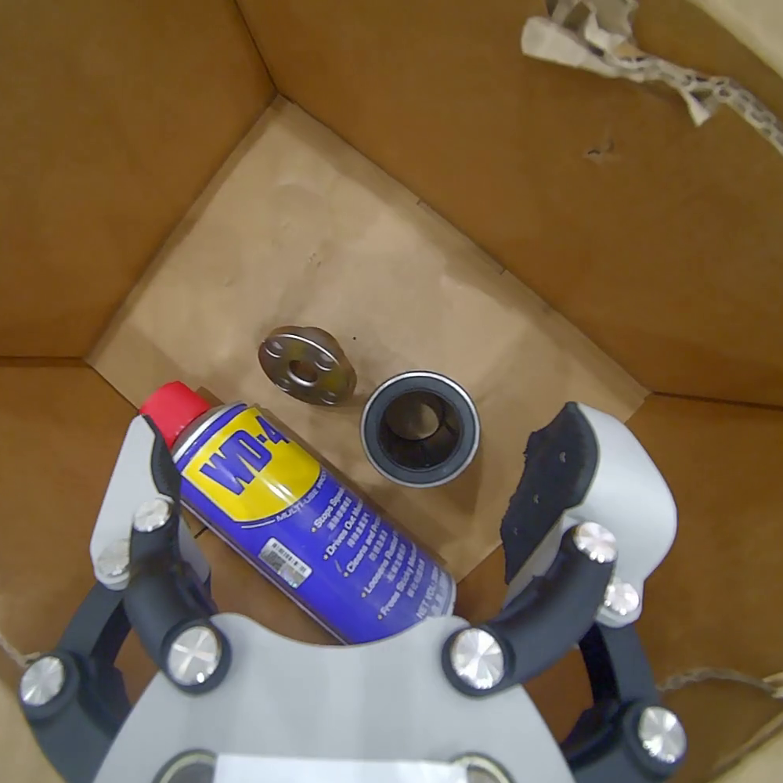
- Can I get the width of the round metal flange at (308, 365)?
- 57 mm.
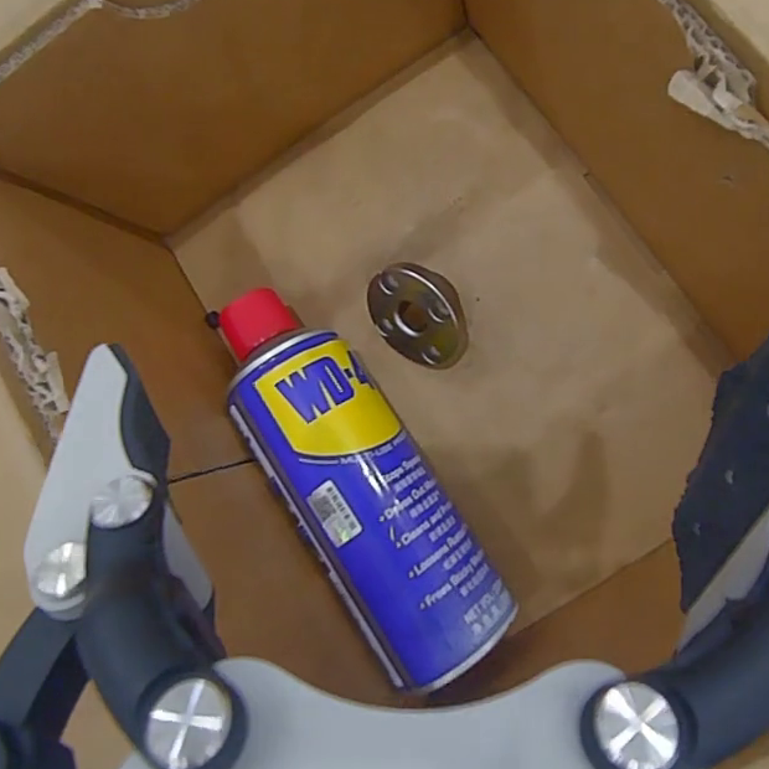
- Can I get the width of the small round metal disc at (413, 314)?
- 59 mm.
